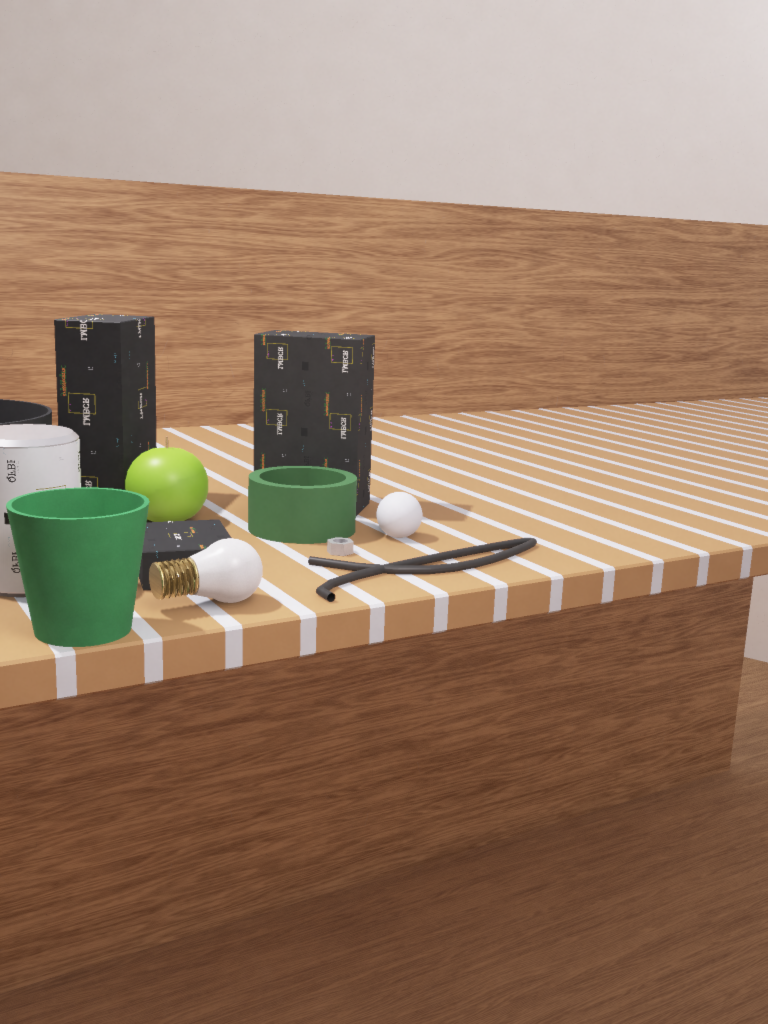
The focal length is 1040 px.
Distance of the box seen at (107, 392) from the lens?
It's about 91.8 centimeters away.
Let me know the depth of the ball seen at (399, 514).
Its depth is about 88.4 centimeters.
What's the depth to the spot at (366, 361)?
It's 96.0 centimeters away.
What's the as-the-crow-flies distance from the nut seen at (340, 546) to the ball seen at (399, 514)?
6.9 centimeters
depth of the nut seen at (340, 546)
About 84.2 centimeters from the camera.
Depth comparison between the spot at (587, 179) and the spot at (362, 456): which is farther?
The spot at (587, 179).
